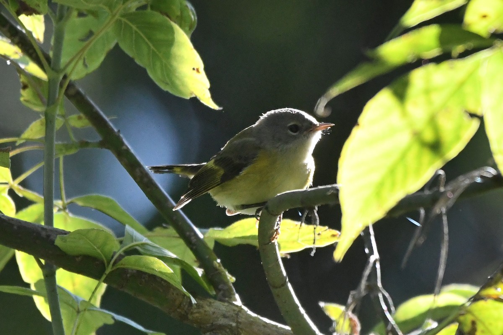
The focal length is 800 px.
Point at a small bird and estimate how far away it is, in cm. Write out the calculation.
Location: (255, 162)
Edges: (174, 207), (332, 124)
Span in pixels = √((332 − 174)² + (207 − 124)²) = 178 px
Actual span ≈ 8.8 cm
Depth = focal length × actual span / span in pixels = 800 × 8.8 / 178 = 39.6 cm
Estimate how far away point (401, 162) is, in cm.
18.5
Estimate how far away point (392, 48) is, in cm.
18.5
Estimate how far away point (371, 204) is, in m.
0.184
